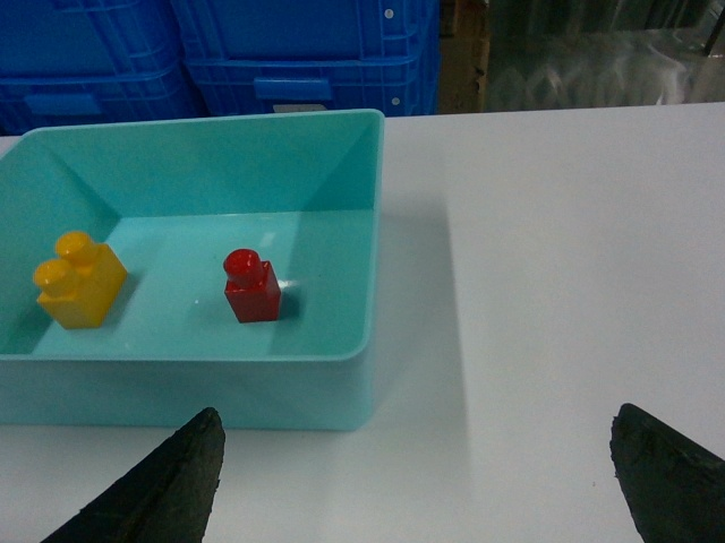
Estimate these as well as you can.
### Looking at the gripper camera image, is the red block at (253, 293) wider than 2 cm? Answer yes or no.
yes

### To get the blue box at (179, 192) to the red block at (253, 293), which way does it have to go in the frame: down or up?
down

### To be centred horizontally in the shot, must the red block at (253, 293) move to the right or to the left?
right

